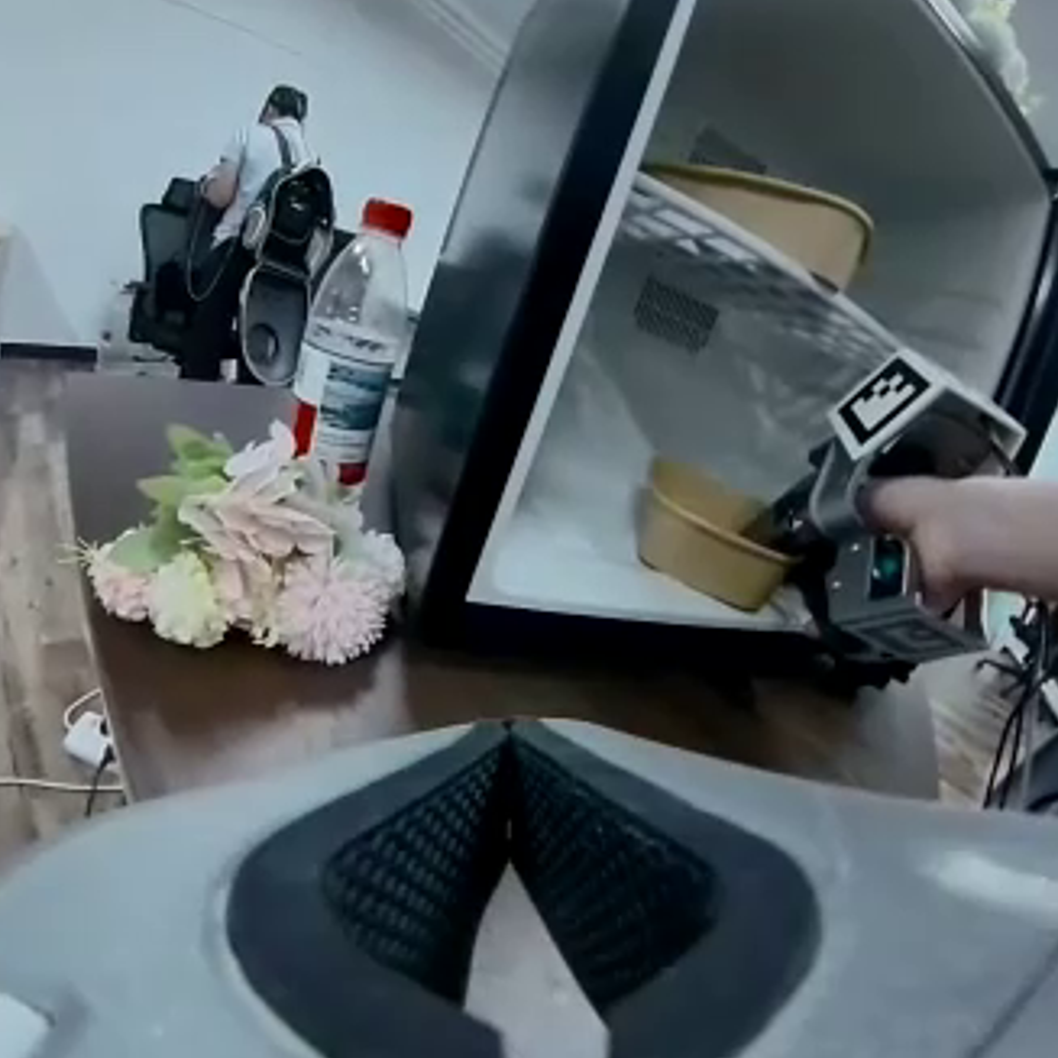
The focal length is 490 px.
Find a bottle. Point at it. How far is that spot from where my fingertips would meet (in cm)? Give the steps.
Where the fingertips would meet: at (548, 705), depth ≈ 11.0 cm
Bottle: at (354, 334), depth ≈ 29.5 cm
Forward = object depth - fingertip depth = 29.5 - 11.0 = 18.5 cm
Right of the fingertips ≈ -11.0 cm
Down from the fingertips ≈ -14.6 cm
Straight-line distance = √(forward² + right² + down²) = √(18.5² + (-11.0)² + (-14.6)²) = 26.0 cm
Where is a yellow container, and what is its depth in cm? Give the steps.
Location: (694, 519)
Edges: (644, 503), (783, 573)
Size in the image = √((783 - 644)² + (573 - 503)²) = 156 px
True size ≈ 10.5 cm
Depth = focal length × true size / size in the image = 490 × 10.5 / 156 = 33.0 cm
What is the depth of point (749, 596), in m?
0.307
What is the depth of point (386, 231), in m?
0.287
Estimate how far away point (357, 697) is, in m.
0.214
